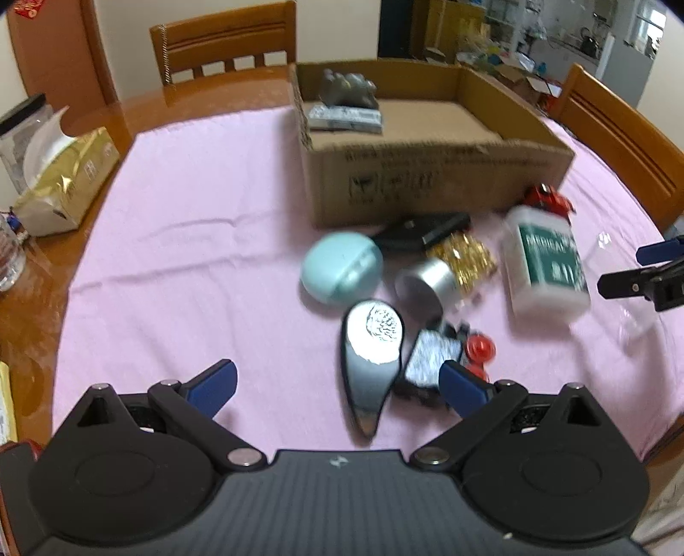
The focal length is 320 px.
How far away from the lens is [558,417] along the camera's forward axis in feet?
0.217

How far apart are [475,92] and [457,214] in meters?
0.292

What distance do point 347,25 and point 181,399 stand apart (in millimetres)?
2211

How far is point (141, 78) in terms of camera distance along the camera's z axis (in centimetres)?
146.7

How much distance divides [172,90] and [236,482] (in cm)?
67.1

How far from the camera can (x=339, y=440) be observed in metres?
0.166

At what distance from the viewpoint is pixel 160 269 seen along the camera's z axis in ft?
0.749

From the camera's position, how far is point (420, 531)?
0.129 feet

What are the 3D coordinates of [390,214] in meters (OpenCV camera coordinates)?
(0.043, -0.059, 0.253)

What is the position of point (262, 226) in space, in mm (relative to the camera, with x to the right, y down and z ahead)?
(-62, -50, 255)

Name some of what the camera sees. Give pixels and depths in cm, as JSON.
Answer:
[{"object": "cardboard box", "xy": [432, 180], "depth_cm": 22.9}]

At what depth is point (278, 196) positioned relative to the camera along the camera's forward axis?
10.92 inches

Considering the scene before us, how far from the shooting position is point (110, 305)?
207 millimetres

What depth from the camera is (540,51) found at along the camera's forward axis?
2.777 meters

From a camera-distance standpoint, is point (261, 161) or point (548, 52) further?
point (548, 52)

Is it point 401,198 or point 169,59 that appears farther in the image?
point 169,59

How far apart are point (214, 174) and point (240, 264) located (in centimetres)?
13.1
